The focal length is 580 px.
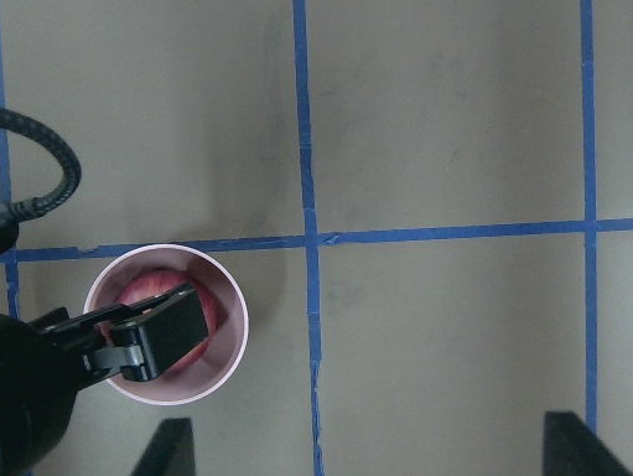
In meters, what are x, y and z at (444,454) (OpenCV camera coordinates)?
(0.110, 0.186, 0.500)

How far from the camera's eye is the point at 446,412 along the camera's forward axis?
496 millimetres

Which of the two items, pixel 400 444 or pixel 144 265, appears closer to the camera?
pixel 144 265

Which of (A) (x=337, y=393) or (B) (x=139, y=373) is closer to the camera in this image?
(B) (x=139, y=373)

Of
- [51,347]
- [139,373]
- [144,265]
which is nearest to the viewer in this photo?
[51,347]

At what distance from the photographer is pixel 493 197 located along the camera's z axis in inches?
18.91

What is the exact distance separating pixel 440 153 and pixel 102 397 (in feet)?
1.140

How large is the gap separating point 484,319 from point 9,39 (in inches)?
17.73

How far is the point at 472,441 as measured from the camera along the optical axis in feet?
1.640

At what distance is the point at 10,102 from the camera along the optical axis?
0.459 m

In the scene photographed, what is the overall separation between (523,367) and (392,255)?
150mm

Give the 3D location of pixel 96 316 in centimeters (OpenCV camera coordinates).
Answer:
(-11.4, 4.1, 30.0)

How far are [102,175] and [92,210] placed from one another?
1.16 inches

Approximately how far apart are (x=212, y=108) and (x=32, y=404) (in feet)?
0.955

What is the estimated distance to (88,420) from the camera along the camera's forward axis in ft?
1.594

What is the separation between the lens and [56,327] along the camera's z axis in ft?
0.896

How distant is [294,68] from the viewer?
46.4 cm

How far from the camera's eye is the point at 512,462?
503 mm

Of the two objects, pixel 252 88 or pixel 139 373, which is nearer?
pixel 139 373

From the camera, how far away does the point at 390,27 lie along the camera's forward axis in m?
0.464

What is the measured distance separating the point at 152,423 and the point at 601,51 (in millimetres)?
487

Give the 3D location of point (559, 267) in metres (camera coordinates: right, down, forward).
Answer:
(0.206, 0.025, 0.488)

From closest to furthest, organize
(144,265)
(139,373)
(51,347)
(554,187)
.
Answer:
(51,347), (139,373), (144,265), (554,187)
